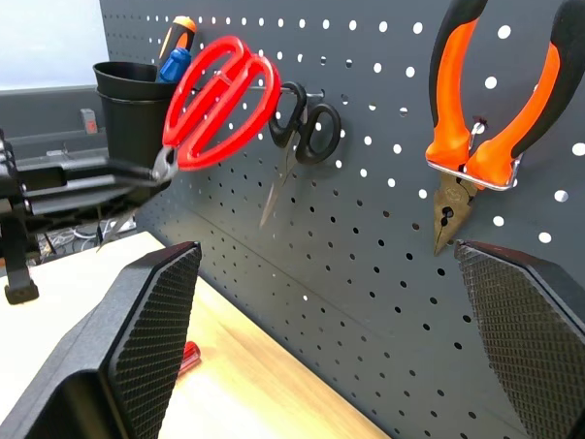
[request] Of the point at [246, 321] and the small black-handled scissors at pixel [304, 130], which sits deeper in the scene?
[reply] point at [246, 321]
[request] Where along the depth axis is the point at [582, 403], counting from the camera? Report lengths in millimeters.
[reply] 62
[request] How far back from the lens is the orange-and-black-handled pliers at pixel [513, 138]? Report lengths in millimeters.
[reply] 176
[request] In the actual world, the small black-handled scissors at pixel [304, 130] is how far from the orange-and-black-handled pliers at pixel [513, 138]? Report lengths in millimeters.
[reply] 146
[request] So how much further back is the point at [203, 134] than the point at [23, 275], then? Report lengths in millimeters.
[reply] 37
[request] Compute the depth of the point at [22, 267] in camera coordinates. Report lengths in millimeters.
[reply] 188
[request] Depth of the point at [440, 157] from the viewer? Report lengths in millimeters.
[reply] 198
